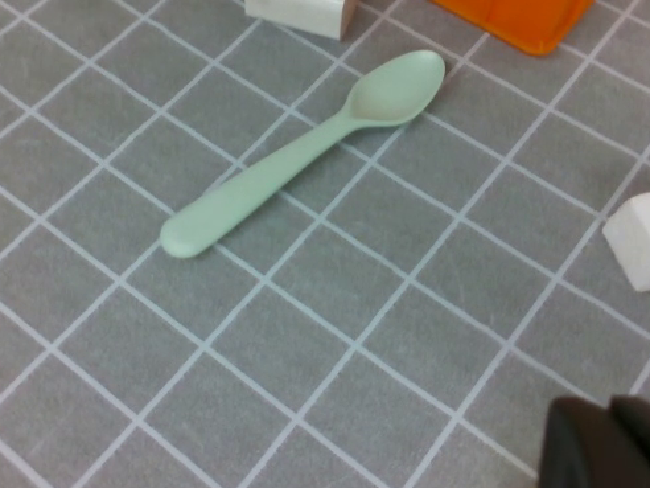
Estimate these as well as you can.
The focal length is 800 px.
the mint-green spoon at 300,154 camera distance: 0.369 meters.
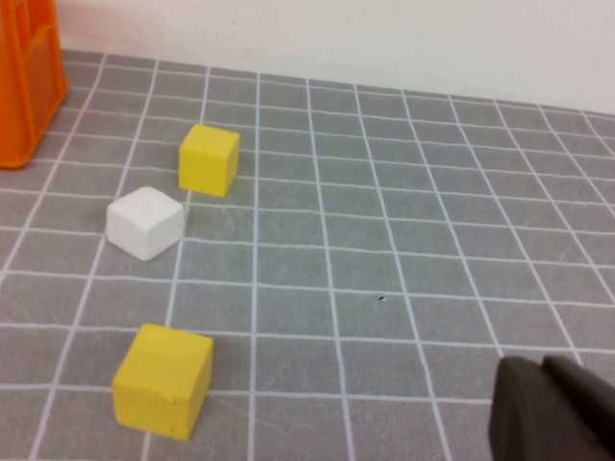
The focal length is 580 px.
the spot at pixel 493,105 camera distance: 0.628 meters.
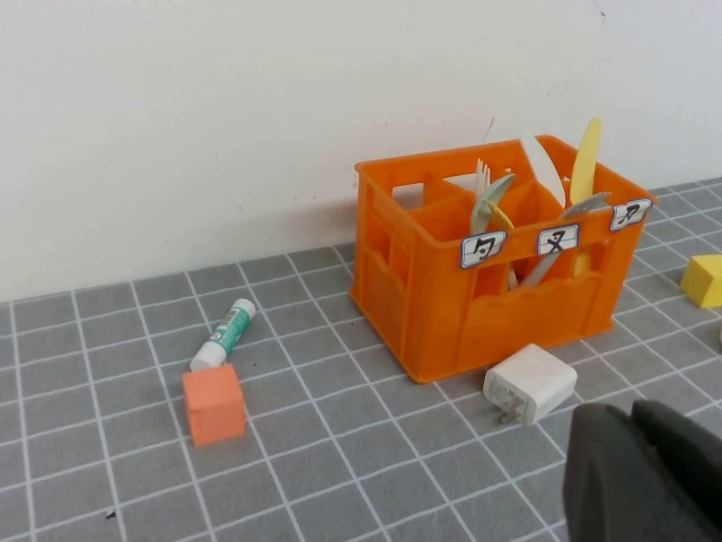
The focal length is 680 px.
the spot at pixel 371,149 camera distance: 0.666 meters.
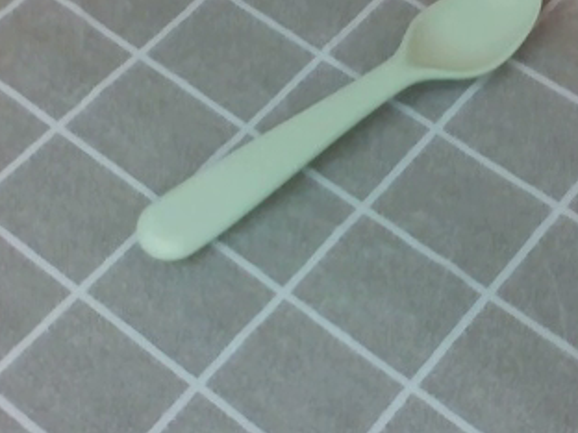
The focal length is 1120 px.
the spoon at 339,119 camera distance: 0.367 meters.
